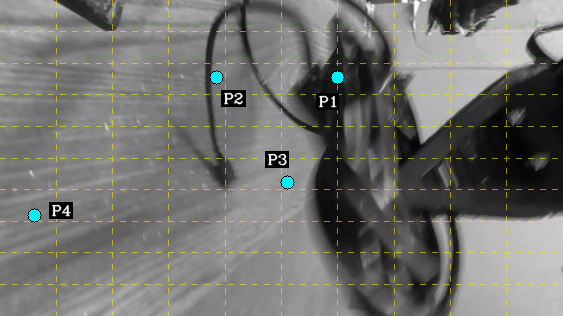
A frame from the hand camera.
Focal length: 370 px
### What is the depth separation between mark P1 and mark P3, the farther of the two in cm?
26.8 centimeters

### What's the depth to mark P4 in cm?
14.8 centimeters

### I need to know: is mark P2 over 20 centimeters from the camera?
Yep

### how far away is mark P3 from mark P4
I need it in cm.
30.7 centimeters

